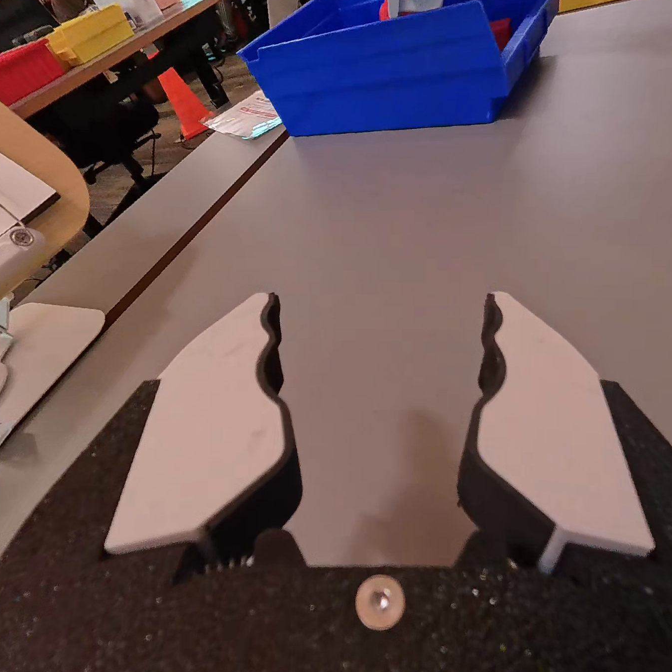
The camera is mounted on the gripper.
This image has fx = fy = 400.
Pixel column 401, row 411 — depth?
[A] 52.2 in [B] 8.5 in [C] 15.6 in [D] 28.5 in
[B] 8.5 in
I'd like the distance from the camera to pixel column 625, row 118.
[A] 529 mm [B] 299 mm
[B] 299 mm
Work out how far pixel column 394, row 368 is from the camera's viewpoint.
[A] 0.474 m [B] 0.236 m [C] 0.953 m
[B] 0.236 m
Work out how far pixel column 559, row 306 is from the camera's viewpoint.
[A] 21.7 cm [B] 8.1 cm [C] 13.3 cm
[A] 21.7 cm
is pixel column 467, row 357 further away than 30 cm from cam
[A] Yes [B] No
[B] No
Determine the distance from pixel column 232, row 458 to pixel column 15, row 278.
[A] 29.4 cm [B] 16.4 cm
[A] 29.4 cm
